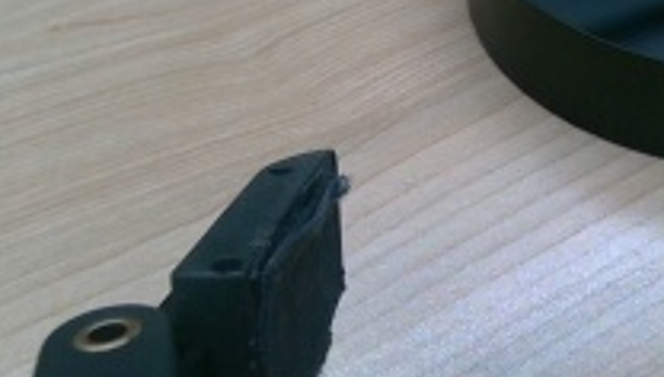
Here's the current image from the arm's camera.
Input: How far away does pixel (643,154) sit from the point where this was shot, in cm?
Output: 16.5
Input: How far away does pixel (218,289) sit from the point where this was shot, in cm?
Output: 7.3
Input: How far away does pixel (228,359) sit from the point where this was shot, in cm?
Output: 7.5
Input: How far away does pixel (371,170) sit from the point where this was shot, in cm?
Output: 17.8
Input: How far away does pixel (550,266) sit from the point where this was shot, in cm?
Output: 15.1
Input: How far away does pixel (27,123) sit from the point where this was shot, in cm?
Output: 21.1
